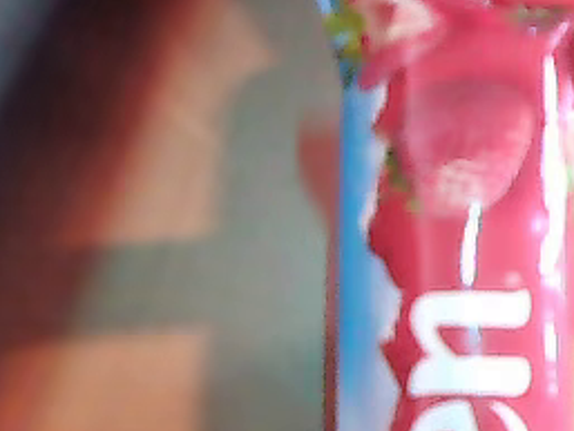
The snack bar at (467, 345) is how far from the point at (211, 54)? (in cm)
9.2
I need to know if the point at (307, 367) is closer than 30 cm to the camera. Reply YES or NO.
YES
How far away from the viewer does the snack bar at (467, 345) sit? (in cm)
11.3
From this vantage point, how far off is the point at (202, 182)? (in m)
0.180
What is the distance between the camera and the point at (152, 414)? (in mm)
168
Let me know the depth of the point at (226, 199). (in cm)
17.9
